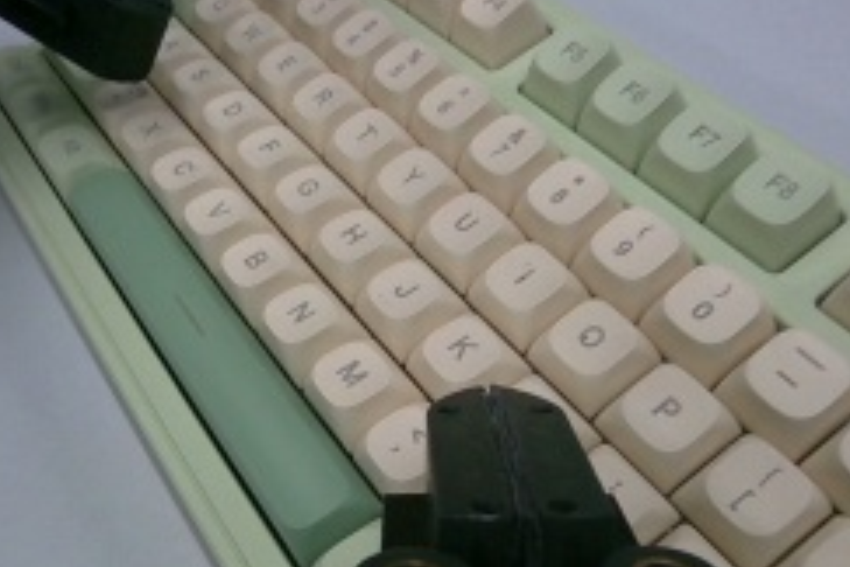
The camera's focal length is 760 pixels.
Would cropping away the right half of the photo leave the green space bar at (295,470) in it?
yes
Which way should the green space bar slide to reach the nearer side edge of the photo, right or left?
left
